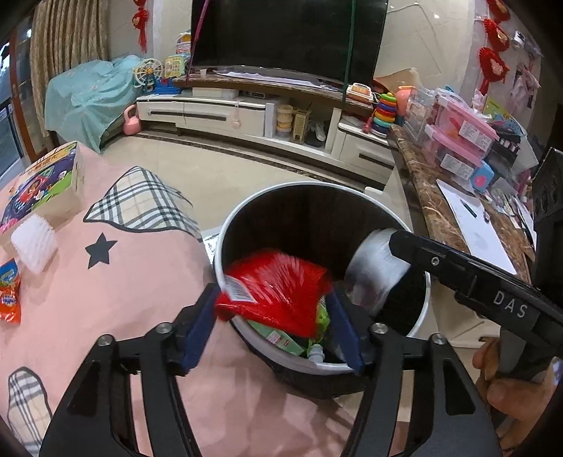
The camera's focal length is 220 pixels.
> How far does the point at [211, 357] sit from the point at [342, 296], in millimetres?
104 mm.
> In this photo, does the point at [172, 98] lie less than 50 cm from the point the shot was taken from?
Nope.
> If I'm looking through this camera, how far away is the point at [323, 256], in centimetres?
30.4 cm.
